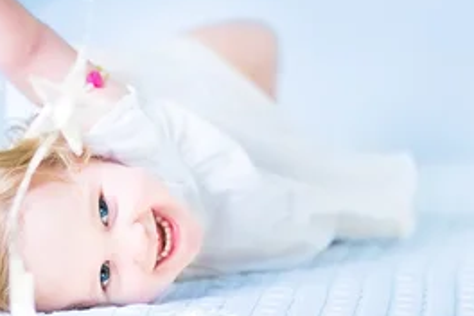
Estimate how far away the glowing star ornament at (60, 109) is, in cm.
114.3
